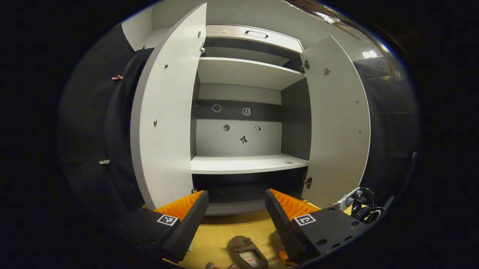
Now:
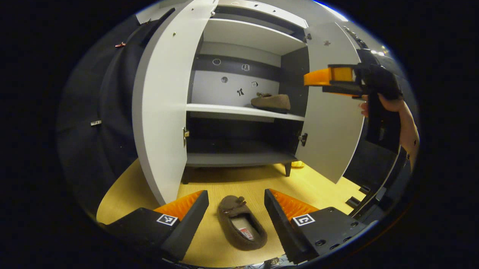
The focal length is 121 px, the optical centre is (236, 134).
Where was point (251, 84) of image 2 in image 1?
[254, 130]
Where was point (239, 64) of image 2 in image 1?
[239, 108]
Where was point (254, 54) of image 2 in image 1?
[253, 94]
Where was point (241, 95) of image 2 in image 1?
[245, 142]
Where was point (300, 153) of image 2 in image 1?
[306, 194]
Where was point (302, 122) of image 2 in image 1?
[306, 167]
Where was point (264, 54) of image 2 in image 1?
[263, 93]
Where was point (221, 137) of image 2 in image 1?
[229, 182]
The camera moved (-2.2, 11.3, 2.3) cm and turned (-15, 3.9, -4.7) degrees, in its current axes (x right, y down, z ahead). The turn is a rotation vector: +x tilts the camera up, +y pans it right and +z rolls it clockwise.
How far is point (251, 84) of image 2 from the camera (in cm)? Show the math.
Match in image 1: (254, 130)
Lens distortion: too large to triangulate
Depth by eye ≈ 62.9 cm
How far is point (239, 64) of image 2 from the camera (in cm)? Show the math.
Match in image 1: (239, 108)
Lens distortion: too large to triangulate
Depth by eye ≈ 57.2 cm
